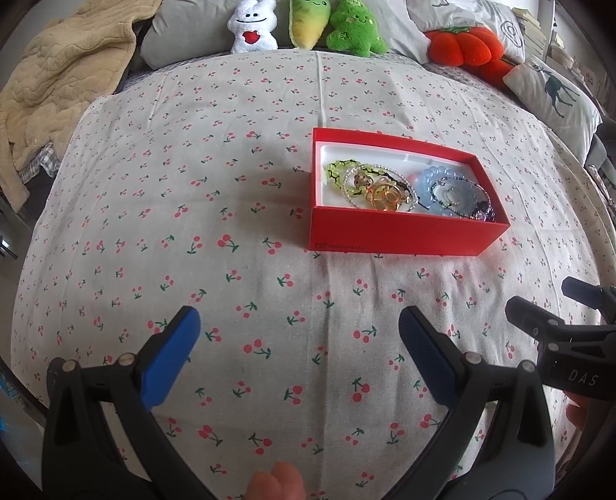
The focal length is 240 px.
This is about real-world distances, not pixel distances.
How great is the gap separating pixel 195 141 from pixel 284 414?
304 mm

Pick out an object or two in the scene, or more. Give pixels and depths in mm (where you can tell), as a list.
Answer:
- shallow red box (404, 235): 168 mm
- pale blue bead bracelet (431, 180)
- beige blanket (58, 84)

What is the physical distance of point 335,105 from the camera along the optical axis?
1.009ft

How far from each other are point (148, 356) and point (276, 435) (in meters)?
0.108

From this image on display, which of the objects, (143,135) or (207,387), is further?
(143,135)

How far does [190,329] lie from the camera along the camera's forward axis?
0.094 metres

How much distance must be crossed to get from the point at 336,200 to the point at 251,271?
83 mm

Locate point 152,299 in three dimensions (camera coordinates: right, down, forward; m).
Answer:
(-0.119, 0.047, 0.164)

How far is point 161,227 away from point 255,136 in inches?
5.93

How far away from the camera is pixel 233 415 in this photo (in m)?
0.124

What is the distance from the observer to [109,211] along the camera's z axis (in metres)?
0.216

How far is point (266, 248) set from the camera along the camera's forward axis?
0.613ft

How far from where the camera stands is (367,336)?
6.22 inches

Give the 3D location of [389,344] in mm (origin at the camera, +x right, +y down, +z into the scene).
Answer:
(67, 75, 154)

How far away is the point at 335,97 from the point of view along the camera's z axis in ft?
1.029

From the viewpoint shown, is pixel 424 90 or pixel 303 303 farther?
pixel 424 90

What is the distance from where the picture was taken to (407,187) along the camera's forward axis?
0.181 metres

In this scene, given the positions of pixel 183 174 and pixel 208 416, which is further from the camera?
pixel 183 174
